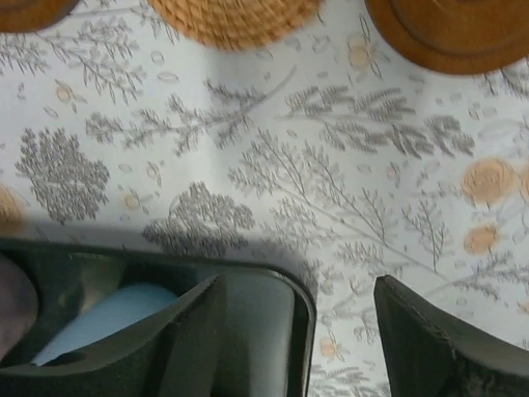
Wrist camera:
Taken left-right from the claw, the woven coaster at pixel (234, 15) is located 3.4 cm left.
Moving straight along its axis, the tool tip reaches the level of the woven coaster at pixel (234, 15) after 13.5 cm.
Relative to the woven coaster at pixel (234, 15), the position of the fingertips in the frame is lower.
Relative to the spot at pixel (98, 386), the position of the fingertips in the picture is higher.
